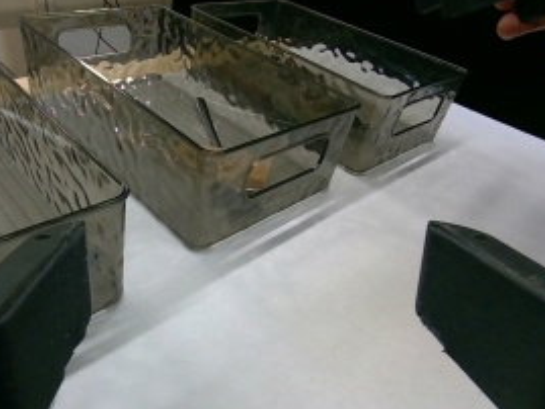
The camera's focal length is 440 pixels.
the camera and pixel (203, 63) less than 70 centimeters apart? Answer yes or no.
Yes.

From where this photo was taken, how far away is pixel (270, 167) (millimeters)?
379 millimeters.

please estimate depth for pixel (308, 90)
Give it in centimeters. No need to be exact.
The camera is 37 centimeters from pixel (308, 90).

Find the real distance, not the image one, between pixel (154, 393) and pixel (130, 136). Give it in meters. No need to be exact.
Roughly 0.17 meters in a straight line.

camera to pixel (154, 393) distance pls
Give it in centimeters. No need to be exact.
Its depth is about 20 centimeters.

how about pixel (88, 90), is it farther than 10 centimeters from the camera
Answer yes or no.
Yes.

